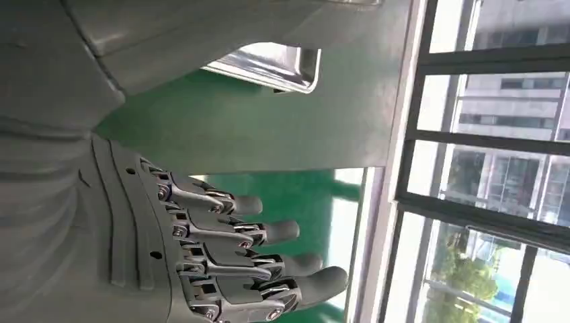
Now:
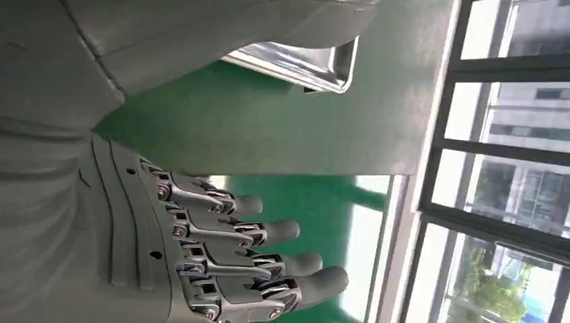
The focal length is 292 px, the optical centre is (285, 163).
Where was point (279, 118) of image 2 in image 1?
[252, 118]
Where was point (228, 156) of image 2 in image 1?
[204, 157]
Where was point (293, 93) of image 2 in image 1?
[264, 95]
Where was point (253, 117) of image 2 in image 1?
[227, 118]
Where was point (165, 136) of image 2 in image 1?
[142, 141]
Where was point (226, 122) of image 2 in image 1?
[201, 125]
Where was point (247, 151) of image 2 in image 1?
[223, 151]
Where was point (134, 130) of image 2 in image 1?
[112, 136]
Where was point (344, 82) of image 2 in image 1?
[310, 83]
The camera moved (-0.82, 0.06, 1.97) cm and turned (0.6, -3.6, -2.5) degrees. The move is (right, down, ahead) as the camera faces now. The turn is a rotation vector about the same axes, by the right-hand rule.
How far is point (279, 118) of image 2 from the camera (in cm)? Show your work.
In image 1: (252, 118)
Lens distortion: small
With the camera's turn undone = (252, 118) rotated by (-0.6, 3.6, 2.5) degrees = (272, 120)
Shift in x = 272 - 279 = -7 px, too small to triangulate
Estimated depth ≈ 35.9 cm
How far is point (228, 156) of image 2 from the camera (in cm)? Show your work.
In image 1: (204, 157)
Lens distortion: small
With the camera's turn undone = (204, 157) rotated by (-0.6, 3.6, 2.5) degrees = (224, 157)
Shift in x = 224 - 228 = -4 px, too small to triangulate
Estimated depth ≈ 31.8 cm
